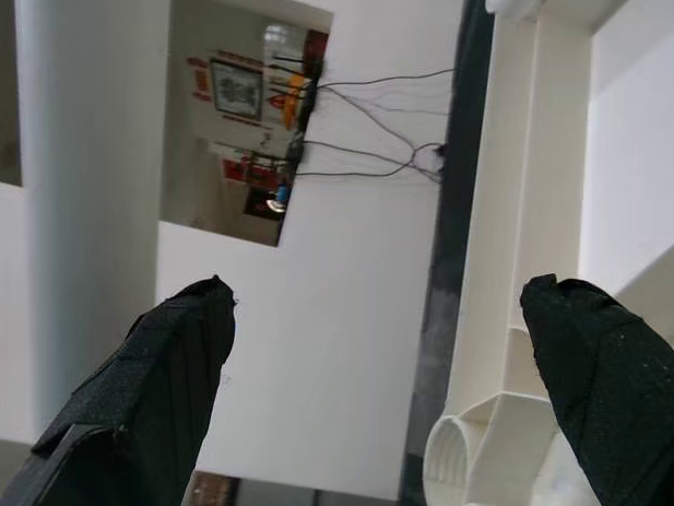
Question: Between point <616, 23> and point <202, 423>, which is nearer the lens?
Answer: Point <202, 423>.

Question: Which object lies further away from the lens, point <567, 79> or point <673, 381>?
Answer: Point <567, 79>.

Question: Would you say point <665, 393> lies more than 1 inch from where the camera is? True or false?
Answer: True.

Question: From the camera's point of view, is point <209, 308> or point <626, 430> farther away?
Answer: Point <209, 308>.

